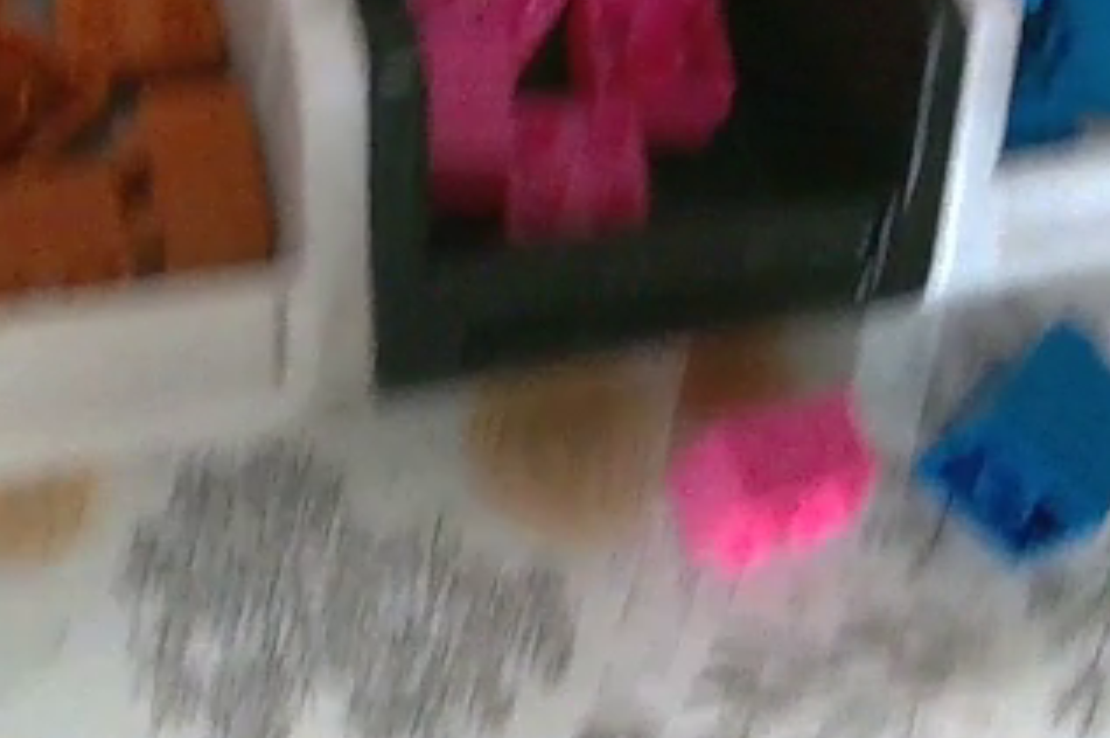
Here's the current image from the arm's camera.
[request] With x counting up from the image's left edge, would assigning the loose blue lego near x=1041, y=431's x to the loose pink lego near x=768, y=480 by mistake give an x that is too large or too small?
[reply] too large
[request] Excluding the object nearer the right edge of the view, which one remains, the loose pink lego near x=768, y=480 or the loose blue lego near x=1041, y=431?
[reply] the loose pink lego
